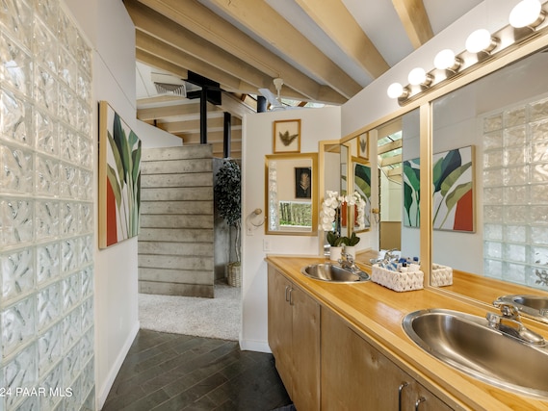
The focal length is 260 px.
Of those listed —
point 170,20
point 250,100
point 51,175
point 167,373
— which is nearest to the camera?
point 51,175

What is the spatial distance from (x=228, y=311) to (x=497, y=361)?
2959mm

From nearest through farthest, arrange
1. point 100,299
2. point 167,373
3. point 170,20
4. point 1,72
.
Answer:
point 1,72 < point 100,299 < point 167,373 < point 170,20

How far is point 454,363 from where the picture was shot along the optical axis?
69 cm

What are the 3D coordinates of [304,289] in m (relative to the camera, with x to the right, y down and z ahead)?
(0.18, 0.49, 1.48)

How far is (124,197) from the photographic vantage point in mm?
2167

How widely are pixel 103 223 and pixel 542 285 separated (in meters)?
2.25

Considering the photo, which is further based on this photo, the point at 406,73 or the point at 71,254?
the point at 406,73

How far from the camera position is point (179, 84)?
3.79 metres

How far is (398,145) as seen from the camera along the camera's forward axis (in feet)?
5.39

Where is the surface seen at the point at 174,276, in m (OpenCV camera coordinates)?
(-1.49, 1.08, 3.96)

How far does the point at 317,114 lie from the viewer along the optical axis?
237 centimetres

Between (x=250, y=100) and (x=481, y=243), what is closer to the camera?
(x=481, y=243)

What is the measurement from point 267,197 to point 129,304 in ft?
5.49

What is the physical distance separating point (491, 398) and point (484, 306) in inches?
25.3

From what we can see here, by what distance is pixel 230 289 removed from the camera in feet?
13.8

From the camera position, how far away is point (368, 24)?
204cm

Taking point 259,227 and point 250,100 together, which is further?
point 250,100

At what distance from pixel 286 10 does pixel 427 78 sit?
1355 millimetres

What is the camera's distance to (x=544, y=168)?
925 millimetres

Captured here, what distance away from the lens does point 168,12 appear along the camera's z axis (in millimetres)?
2140

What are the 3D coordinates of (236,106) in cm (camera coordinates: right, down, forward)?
(-66, -178, 464)

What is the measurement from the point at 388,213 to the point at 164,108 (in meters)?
4.61
